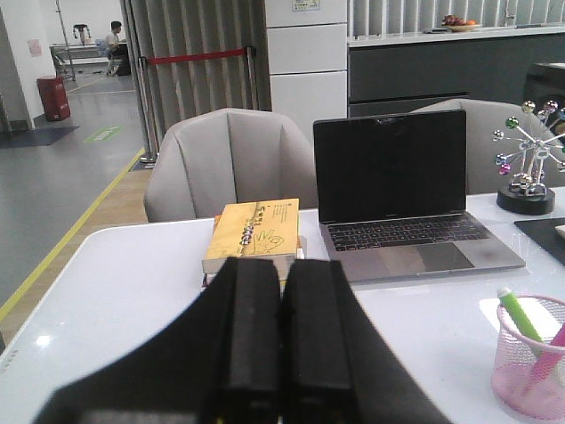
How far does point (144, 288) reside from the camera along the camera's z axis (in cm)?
72.4

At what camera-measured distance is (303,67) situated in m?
3.200

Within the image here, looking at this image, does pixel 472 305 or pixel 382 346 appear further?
pixel 472 305

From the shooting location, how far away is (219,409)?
71 mm

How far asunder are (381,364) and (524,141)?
961 mm

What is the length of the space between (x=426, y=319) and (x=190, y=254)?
16.76 inches

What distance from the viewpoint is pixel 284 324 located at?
9.6 centimetres

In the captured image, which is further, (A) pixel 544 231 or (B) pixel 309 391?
(A) pixel 544 231

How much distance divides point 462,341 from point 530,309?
109 millimetres

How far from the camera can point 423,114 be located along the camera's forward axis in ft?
2.736

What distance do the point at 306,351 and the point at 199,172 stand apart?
1.125m

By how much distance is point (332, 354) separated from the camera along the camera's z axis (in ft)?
0.258

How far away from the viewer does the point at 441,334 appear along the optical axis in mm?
582

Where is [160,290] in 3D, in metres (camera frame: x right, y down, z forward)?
(-0.196, 0.126, 0.713)

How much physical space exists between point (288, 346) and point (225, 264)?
0.110 ft

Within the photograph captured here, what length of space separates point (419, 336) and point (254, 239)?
286mm

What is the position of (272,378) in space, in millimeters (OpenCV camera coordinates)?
(-2, 27, 74)

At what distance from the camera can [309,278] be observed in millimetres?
105

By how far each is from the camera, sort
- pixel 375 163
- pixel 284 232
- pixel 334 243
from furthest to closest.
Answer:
1. pixel 375 163
2. pixel 334 243
3. pixel 284 232

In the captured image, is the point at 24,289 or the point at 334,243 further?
the point at 24,289

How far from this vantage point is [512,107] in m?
1.120

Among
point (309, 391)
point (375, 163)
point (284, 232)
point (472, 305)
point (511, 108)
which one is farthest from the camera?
point (511, 108)

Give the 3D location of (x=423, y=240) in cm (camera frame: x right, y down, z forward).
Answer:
(25.4, 5.0, 78.7)
